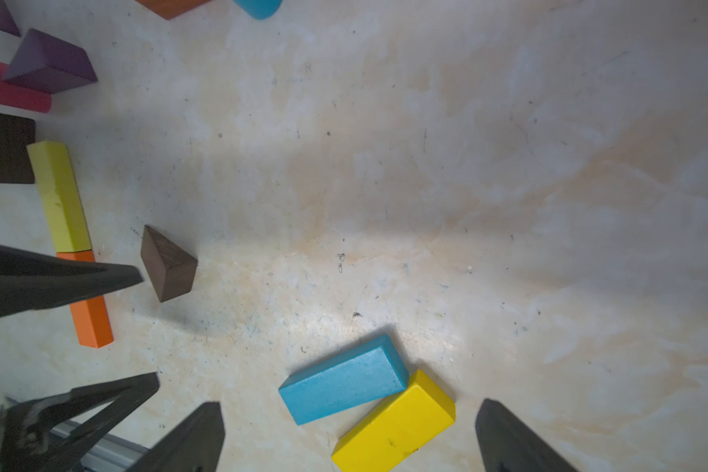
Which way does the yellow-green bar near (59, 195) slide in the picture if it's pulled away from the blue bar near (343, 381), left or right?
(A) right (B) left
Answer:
(B)
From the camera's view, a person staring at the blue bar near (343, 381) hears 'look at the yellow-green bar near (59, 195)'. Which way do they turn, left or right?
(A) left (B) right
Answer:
(A)
